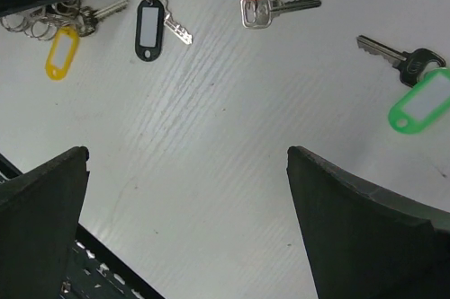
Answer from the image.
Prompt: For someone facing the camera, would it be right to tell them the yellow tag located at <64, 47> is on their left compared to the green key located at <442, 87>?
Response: No

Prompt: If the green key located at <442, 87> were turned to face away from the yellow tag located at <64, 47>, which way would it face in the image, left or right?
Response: Right

